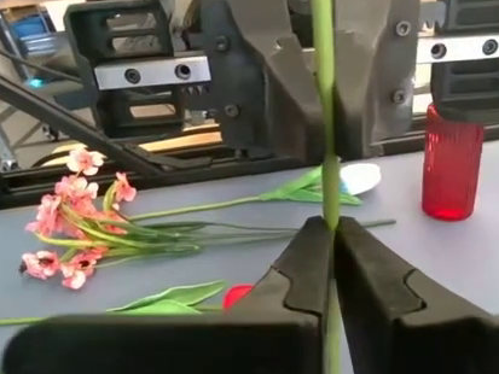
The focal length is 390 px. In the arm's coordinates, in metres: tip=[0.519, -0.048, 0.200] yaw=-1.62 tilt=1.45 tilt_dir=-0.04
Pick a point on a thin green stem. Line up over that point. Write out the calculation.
Thin green stem: pixel (323, 71)
Spot straight below the gripper: (335, 237)
Error right in the image ≈ 0.002 m
Error up in the image ≈ 0.007 m
Image right, in the arm's axes = (cos(yaw), sin(yaw)) = (cos(-1.62), sin(-1.62)) = (-0.049, -0.999)
Image up, in the arm's axes = (-sin(yaw), cos(yaw)) = (0.999, -0.049)
Move = error right × image right + error up × image up = 0.002 × (-0.049, -0.999) + 0.007 × (0.999, -0.049) = (0.007, -0.002) m
New position = tip + move = (0.519, -0.048) + (0.007, -0.002) = (0.526, -0.050) m
Distance to move = √(0.007² + (-0.002)²) = 0.007 m
Lined up to begin with (within 0.02 m)? 0.007 < 0.02, so yes
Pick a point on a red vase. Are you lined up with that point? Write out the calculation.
Red vase: pixel (453, 161)
Spot straight below the gripper: (335, 237)
Error right in the image ≈ 0.120 m
Error up in the image ≈ 0.230 m
Image right, in the arm's axes = (cos(yaw), sin(yaw)) = (cos(-1.62), sin(-1.62)) = (-0.049, -0.999)
Image up, in the arm's axes = (-sin(yaw), cos(yaw)) = (0.999, -0.049)
Move = error right × image right + error up × image up = 0.120 × (-0.049, -0.999) + 0.230 × (0.999, -0.049) = (0.224, -0.131) m
New position = tip + move = (0.519, -0.048) + (0.224, -0.131) = (0.743, -0.179) m
Distance to move = √(0.224² + (-0.131)²) = 0.259 m
Lined up (within 0.02 m)? 0.259 ≥ 0.02, so no
